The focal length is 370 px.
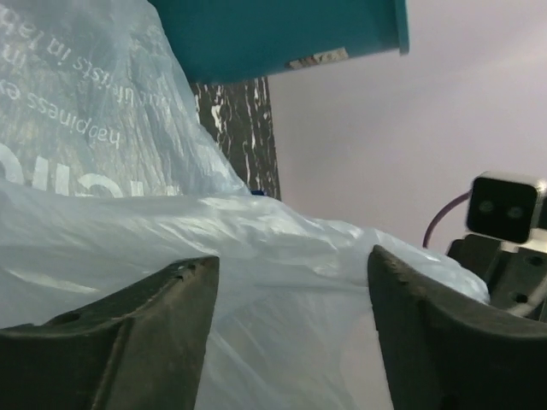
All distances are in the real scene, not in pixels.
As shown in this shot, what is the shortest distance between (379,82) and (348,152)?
153 millimetres

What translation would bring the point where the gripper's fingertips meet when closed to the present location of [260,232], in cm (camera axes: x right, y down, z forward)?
(-1.4, -0.5, 3.8)

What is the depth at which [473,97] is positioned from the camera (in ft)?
2.179

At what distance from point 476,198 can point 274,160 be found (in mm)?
537

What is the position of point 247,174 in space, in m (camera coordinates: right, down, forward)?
(-0.042, -0.050, 0.620)

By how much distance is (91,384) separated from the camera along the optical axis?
64 mm

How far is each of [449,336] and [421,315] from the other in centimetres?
1.5

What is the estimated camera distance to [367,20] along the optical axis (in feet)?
1.079

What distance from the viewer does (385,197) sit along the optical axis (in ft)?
2.328

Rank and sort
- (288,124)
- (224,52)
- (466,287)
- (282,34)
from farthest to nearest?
(288,124)
(224,52)
(282,34)
(466,287)

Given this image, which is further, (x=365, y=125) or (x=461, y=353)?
(x=365, y=125)

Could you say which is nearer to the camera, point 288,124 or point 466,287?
point 466,287

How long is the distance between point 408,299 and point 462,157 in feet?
2.164

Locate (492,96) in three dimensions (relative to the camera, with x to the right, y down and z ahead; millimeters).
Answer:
(404, -199, 652)

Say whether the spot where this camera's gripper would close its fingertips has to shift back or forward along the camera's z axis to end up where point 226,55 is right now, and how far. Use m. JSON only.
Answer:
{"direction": "forward", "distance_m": 0.238}

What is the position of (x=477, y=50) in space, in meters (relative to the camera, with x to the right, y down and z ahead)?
(0.384, -0.290, 0.667)

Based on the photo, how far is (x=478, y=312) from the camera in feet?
0.253

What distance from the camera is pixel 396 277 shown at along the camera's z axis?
0.110m

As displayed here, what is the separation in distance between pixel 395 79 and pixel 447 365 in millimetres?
736

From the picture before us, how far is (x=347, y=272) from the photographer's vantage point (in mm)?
176

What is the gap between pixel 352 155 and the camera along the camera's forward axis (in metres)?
0.739

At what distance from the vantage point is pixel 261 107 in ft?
2.388

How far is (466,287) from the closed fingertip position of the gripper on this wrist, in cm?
8.5

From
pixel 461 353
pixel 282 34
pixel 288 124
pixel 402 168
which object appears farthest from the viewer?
pixel 288 124

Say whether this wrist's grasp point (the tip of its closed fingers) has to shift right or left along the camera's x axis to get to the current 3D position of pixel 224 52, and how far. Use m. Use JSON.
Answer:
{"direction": "left", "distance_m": 0.057}

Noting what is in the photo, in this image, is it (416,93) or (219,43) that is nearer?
(219,43)

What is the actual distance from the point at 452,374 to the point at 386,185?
671 mm
